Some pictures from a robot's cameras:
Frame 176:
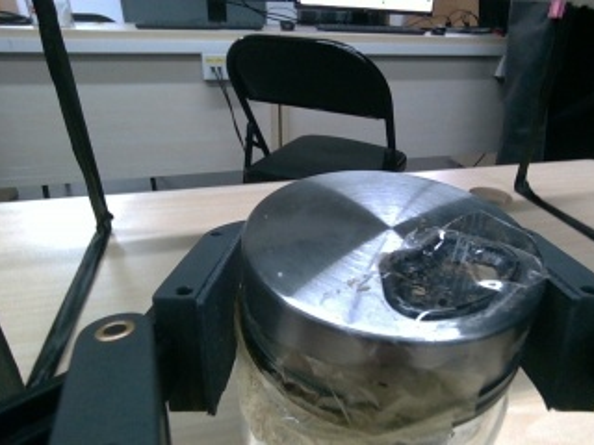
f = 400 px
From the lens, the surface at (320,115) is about 5.1 ft away.
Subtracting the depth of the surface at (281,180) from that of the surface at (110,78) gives 0.9 ft.
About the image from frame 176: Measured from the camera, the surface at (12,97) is 4.3 ft away.
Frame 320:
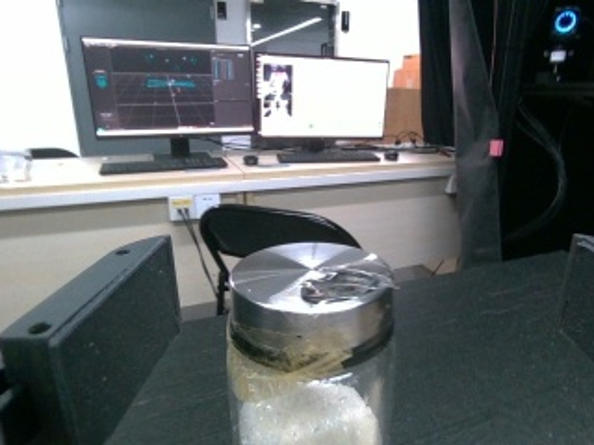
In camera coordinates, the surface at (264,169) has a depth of 5.1 ft.
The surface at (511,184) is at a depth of 4.7 ft.
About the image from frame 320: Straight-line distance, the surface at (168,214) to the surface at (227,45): 2.4 ft.
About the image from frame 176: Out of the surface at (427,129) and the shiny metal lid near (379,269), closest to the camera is the shiny metal lid near (379,269).
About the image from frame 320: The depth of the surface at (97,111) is 5.0 ft.
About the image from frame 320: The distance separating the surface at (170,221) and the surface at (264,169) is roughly 1.3 ft.
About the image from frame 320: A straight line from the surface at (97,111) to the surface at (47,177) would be 1.0 ft long.
